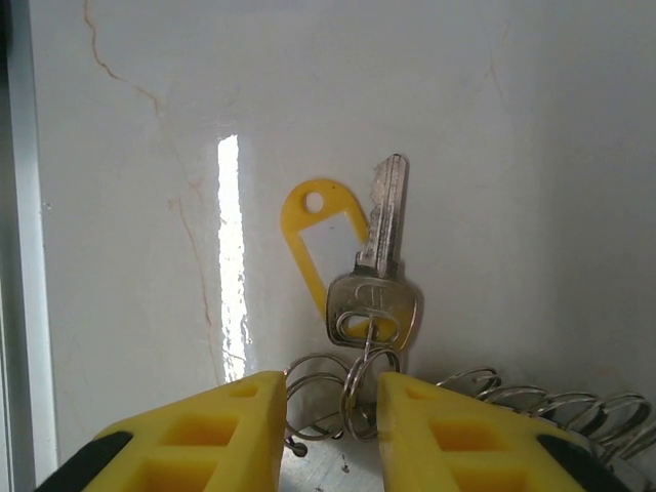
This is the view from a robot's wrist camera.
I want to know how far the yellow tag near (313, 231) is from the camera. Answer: Maybe 11.4cm.
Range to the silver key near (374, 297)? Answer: The camera is 11.0cm from the silver key near (374, 297).
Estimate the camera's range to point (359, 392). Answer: The camera is 11.1cm from point (359, 392).
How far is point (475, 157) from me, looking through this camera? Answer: Roughly 10.7cm.
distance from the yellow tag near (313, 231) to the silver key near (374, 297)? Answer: My estimate is 2.5cm.
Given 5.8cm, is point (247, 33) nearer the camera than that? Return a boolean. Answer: false
